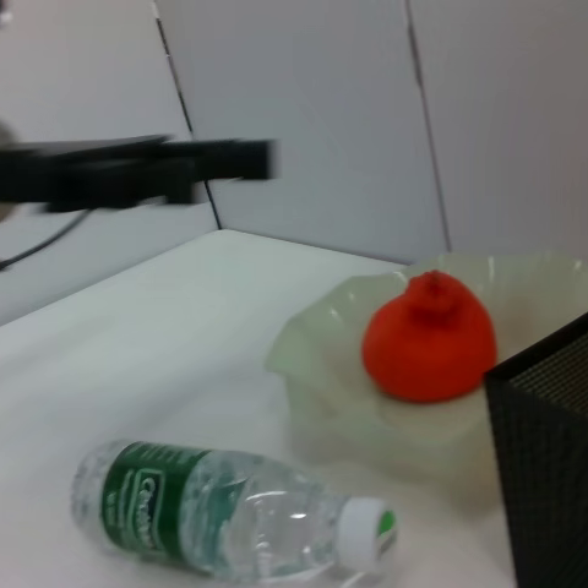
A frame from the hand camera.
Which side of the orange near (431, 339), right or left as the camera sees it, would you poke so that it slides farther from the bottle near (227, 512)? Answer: left
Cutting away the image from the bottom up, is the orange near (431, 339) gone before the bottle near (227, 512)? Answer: no
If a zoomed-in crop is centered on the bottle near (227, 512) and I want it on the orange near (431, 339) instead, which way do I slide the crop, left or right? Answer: right
